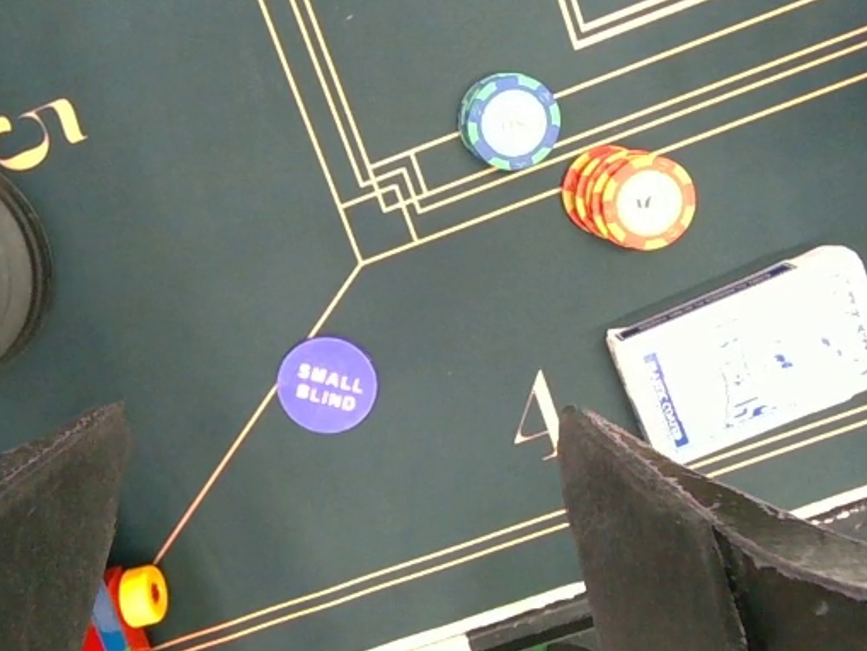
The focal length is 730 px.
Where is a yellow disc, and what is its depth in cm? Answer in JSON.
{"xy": [142, 597], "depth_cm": 35.1}
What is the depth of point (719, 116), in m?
0.33
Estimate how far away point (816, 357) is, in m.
0.33
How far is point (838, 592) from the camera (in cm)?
6.1
